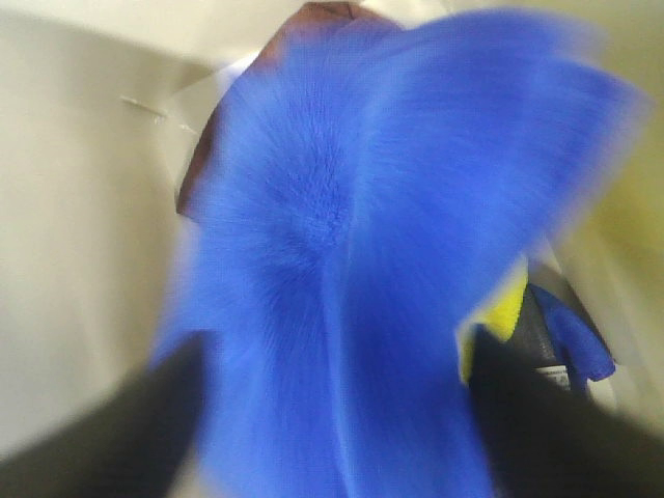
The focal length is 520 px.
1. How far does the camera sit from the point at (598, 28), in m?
About 0.323 m
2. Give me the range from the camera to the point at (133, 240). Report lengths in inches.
About 15.0 in
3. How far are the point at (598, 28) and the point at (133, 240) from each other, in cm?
About 34.0 cm
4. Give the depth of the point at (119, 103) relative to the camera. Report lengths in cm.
About 38.4 cm
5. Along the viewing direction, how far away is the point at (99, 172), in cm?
About 38.6 cm
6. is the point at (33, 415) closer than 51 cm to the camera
Yes
